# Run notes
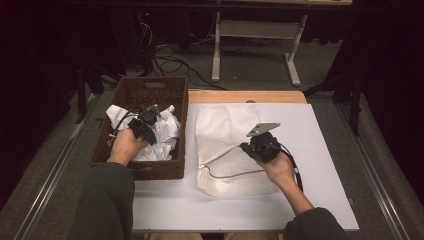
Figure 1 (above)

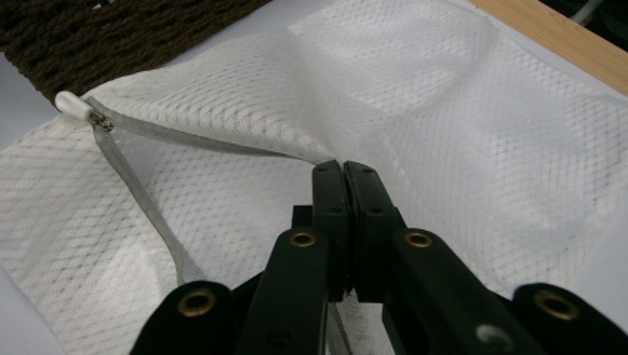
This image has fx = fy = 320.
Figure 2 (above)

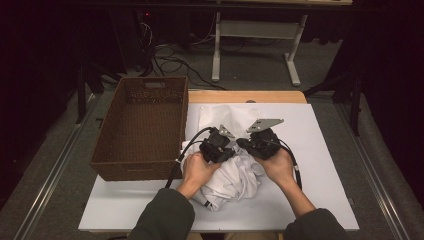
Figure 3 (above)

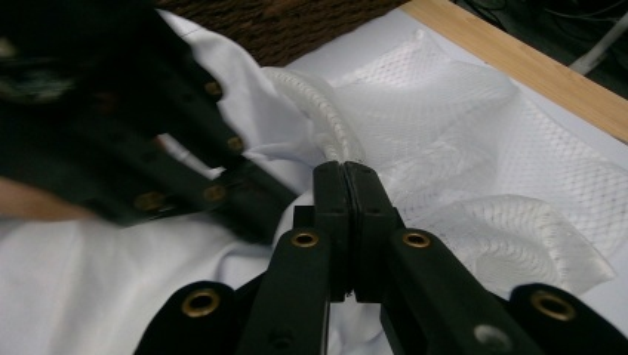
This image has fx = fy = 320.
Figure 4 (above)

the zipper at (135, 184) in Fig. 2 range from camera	200 mm
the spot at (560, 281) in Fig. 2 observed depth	199 mm
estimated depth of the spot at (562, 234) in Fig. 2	213 mm
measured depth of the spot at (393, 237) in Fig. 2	74 mm
